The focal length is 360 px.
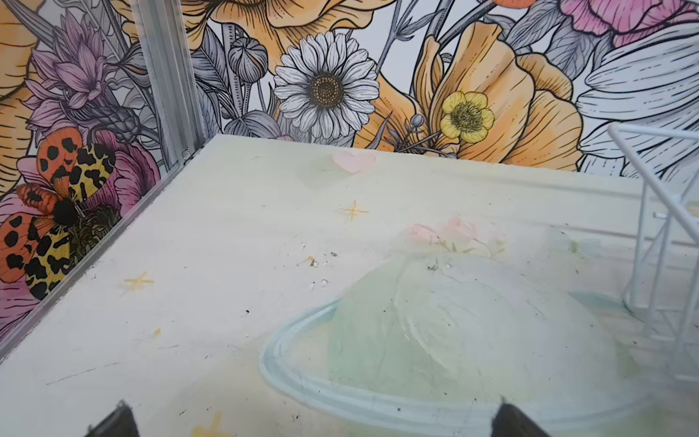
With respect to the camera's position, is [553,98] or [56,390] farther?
[553,98]

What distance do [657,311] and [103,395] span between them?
0.379m

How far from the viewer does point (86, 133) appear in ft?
1.090

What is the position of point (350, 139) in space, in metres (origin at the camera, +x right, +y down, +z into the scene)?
(-0.002, -0.097, 0.473)

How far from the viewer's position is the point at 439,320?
26.2 cm

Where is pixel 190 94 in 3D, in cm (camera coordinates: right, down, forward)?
(-20.7, -15.0, 45.2)

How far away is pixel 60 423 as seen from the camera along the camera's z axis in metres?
0.188

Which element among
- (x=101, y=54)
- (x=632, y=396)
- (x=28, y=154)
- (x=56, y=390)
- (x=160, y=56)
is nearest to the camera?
(x=56, y=390)

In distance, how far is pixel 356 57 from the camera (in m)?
0.417

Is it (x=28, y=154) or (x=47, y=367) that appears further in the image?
(x=28, y=154)

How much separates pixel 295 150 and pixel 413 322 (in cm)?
26.3

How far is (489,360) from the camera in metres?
0.241

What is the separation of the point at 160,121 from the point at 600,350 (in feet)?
1.613

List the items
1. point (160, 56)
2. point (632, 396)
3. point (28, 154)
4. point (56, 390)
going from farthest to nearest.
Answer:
1. point (160, 56)
2. point (28, 154)
3. point (632, 396)
4. point (56, 390)

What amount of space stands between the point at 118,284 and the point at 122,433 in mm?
223

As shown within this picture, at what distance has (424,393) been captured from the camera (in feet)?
0.723

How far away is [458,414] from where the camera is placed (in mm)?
212

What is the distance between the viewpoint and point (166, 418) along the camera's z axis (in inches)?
7.70

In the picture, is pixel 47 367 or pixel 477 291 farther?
pixel 477 291

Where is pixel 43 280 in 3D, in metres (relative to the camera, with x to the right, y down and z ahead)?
(-0.279, 0.053, 0.303)

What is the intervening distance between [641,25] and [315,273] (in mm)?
375

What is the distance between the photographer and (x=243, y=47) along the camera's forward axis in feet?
1.399

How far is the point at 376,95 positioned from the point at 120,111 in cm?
28.8
